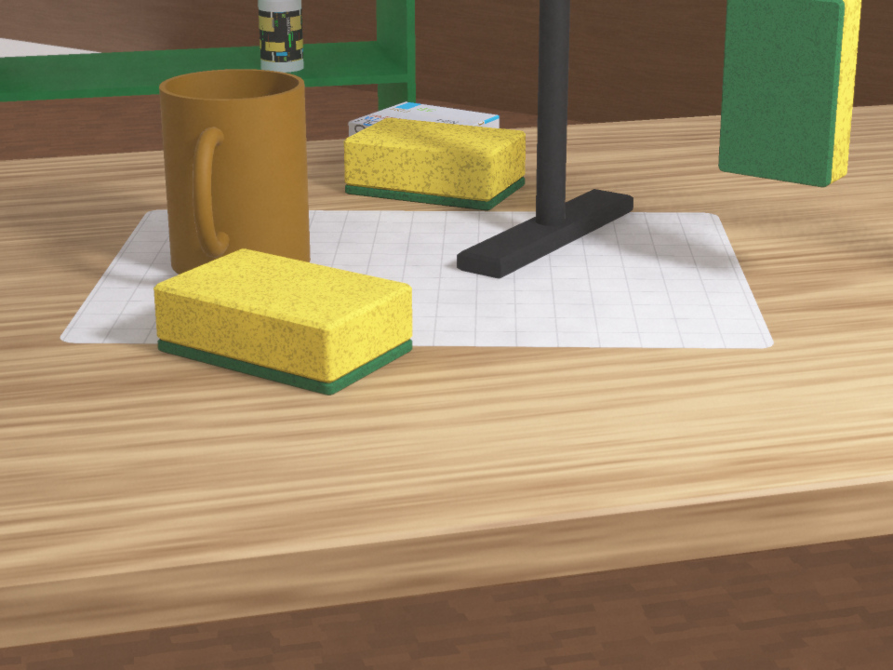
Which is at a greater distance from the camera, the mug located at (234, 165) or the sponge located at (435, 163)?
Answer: The sponge, it's more distant.
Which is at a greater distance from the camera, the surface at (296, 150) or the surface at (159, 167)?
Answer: The surface at (159, 167), it's more distant.
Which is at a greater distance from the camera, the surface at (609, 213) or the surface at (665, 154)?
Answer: The surface at (665, 154), it's more distant.
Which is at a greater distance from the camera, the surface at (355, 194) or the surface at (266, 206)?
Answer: The surface at (355, 194), it's more distant.
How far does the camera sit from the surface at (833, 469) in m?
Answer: It's about 0.691 m away.
